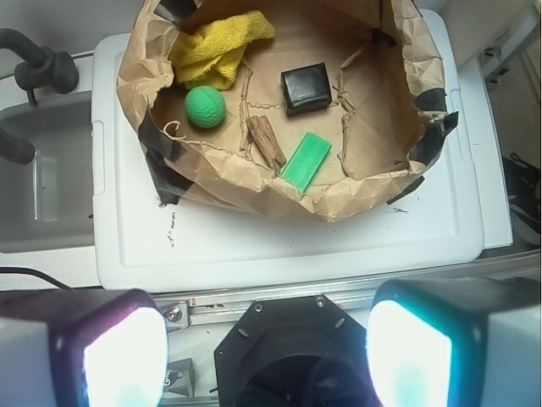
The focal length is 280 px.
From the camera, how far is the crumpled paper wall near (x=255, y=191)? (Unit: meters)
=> Around 0.188 meters
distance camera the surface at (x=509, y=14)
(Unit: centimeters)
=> Around 20.8 centimeters
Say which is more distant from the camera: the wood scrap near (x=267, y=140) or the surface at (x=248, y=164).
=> The wood scrap near (x=267, y=140)
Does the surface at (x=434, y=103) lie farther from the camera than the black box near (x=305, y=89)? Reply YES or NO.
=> NO
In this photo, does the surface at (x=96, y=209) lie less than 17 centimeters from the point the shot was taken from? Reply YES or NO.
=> NO
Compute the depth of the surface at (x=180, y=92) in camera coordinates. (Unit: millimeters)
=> Around 287 millimeters
